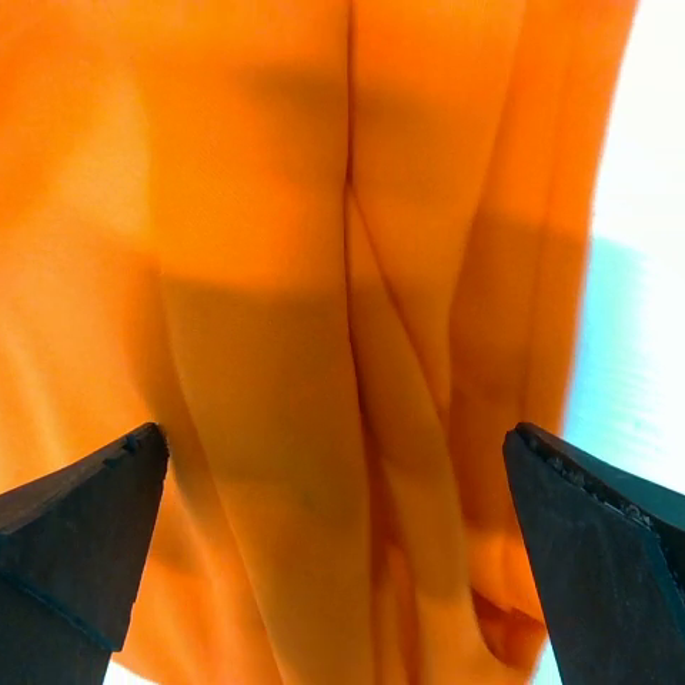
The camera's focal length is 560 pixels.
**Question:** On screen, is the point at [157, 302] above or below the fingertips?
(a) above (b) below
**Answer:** a

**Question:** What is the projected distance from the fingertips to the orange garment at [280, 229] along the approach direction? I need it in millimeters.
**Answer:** 27 mm

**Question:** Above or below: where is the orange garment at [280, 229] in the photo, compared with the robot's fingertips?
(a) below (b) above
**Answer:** b

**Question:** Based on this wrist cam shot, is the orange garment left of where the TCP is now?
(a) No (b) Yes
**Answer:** b

